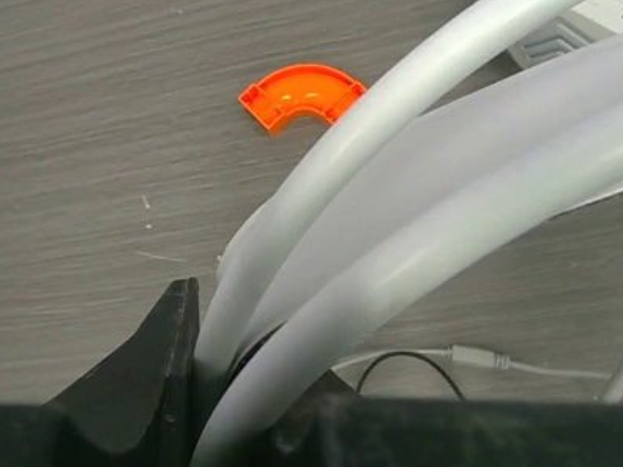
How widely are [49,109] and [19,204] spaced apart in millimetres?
75

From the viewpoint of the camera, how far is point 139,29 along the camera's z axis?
494 millimetres

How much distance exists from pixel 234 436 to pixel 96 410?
1.7 centimetres

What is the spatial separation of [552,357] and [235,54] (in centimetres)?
28.6

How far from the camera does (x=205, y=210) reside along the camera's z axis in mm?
462

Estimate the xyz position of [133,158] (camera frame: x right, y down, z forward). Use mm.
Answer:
(-128, -54, 475)

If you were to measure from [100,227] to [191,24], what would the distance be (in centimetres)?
16.3

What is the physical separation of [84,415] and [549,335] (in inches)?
15.24

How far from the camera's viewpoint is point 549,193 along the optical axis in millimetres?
70

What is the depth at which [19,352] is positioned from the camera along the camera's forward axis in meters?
0.457

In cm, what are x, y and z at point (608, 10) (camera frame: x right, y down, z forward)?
(14.5, -11.0, 35.3)

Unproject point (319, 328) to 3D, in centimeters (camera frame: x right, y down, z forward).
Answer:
(0.1, 1.1, 7.7)

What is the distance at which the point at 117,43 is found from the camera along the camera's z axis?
494 millimetres

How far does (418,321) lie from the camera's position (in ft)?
1.424

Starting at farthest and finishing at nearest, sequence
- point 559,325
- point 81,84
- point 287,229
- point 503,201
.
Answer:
point 81,84, point 559,325, point 287,229, point 503,201

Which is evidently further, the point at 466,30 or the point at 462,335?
the point at 462,335

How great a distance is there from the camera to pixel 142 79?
486 mm

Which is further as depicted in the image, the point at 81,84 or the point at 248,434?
the point at 81,84

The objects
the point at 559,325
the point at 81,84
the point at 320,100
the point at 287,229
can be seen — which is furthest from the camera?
the point at 81,84

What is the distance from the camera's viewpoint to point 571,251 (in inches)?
17.03

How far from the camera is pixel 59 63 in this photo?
0.496m

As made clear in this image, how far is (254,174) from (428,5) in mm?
164
